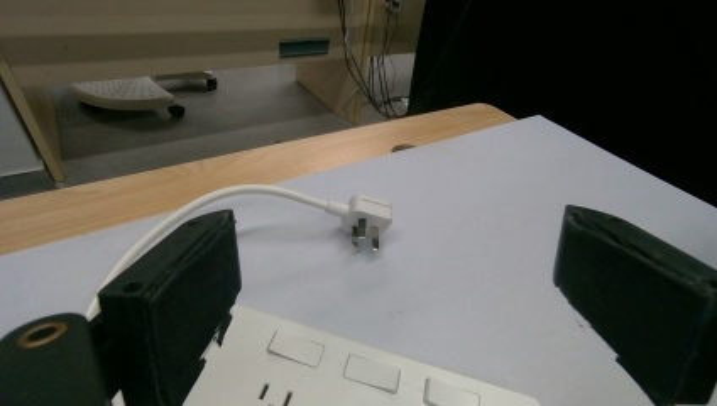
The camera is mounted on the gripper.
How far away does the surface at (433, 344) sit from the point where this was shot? 245 mm.
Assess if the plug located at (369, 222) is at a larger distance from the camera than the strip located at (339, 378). Yep.
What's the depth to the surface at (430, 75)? 1395 mm.
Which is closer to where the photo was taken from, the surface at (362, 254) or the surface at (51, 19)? The surface at (362, 254).
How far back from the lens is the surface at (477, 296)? 280 mm.
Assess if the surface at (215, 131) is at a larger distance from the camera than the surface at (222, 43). Yep.
